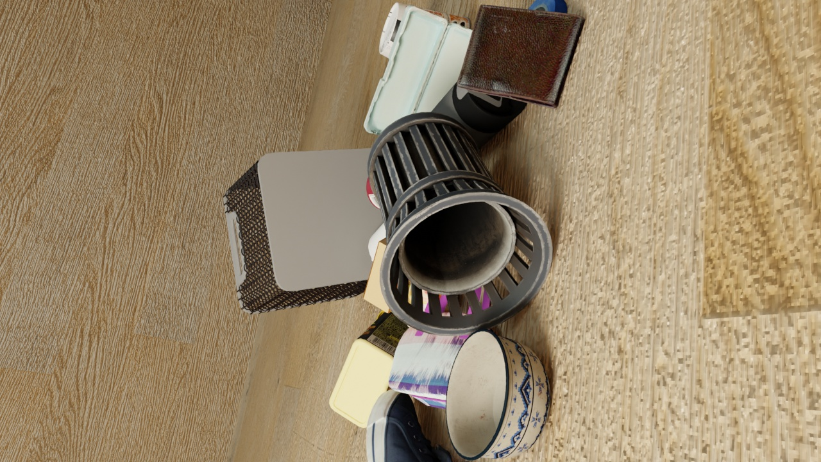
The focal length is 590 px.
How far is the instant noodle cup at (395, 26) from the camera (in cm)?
99.5
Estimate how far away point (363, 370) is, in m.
0.77
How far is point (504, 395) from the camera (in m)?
0.51
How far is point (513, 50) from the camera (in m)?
0.63
